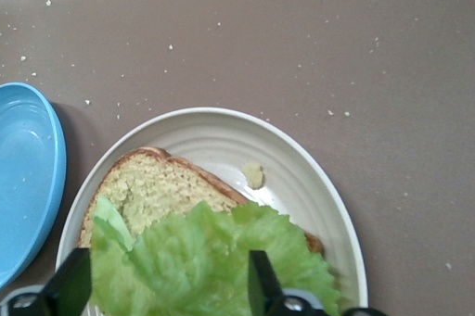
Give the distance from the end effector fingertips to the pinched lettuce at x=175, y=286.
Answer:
roughly 0.010 metres
